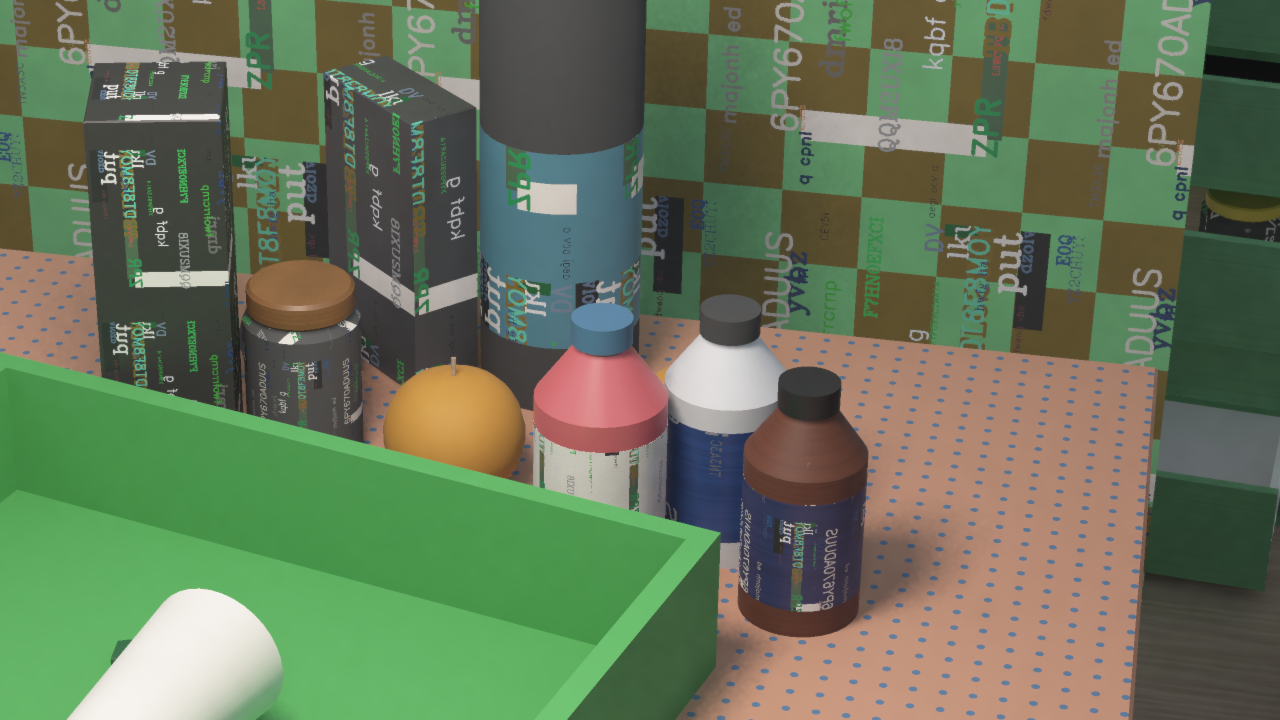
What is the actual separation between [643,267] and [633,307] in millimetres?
320

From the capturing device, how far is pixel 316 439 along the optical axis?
148.6 centimetres

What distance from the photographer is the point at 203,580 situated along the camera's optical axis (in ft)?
4.940

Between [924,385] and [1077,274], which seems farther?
[1077,274]

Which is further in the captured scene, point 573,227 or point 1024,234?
point 1024,234

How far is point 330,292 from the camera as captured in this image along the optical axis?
5.131 ft

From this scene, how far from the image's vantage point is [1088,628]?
1489mm

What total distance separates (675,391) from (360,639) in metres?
0.196

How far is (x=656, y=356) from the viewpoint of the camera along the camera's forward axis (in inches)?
67.97

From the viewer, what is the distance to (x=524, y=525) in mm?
1448

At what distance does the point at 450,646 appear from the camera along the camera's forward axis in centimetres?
145.9

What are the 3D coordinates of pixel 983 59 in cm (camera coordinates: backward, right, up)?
(-187.3, 21.1, 18.5)

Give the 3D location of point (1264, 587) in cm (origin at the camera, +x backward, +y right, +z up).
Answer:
(-312.9, 64.1, -23.3)

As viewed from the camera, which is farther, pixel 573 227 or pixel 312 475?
pixel 573 227

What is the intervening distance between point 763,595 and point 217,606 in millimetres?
272

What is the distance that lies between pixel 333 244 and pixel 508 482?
0.987 feet

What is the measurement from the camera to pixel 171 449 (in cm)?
152.1
